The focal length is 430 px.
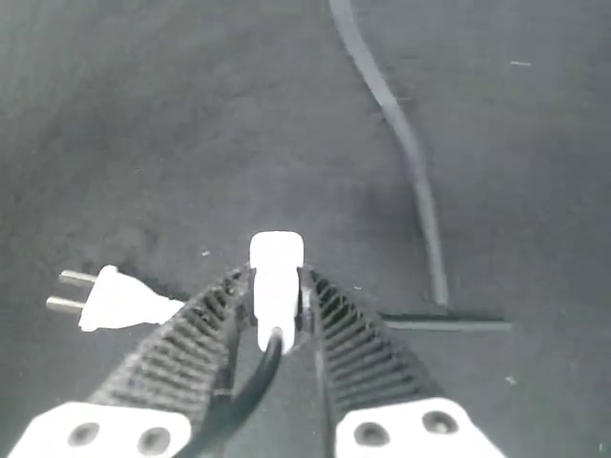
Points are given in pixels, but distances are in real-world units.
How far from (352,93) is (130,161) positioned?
8.8 cm

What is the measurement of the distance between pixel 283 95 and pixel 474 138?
0.239ft

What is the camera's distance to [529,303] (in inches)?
6.97

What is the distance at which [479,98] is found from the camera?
6.24 inches

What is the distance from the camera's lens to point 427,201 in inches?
6.59

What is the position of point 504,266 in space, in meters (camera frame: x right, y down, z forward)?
(0.081, 0.017, 0.174)

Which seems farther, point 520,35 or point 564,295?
point 564,295

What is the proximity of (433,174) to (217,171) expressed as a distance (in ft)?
0.27

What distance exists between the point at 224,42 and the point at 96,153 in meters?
0.06

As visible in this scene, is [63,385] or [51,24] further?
[63,385]

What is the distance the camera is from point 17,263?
0.18 metres

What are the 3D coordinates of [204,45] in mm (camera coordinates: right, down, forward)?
(-34, -64, 156)

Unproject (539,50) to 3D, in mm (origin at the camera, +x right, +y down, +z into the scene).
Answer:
(85, -61, 154)

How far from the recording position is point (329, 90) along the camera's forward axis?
159 millimetres

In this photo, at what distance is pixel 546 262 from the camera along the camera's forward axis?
173mm

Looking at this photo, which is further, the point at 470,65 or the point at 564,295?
the point at 564,295

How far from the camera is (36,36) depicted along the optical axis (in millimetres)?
156

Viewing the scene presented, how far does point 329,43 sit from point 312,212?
6.2 cm

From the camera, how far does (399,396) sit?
0.268 feet

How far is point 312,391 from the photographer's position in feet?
0.62

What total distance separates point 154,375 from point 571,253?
0.531 ft
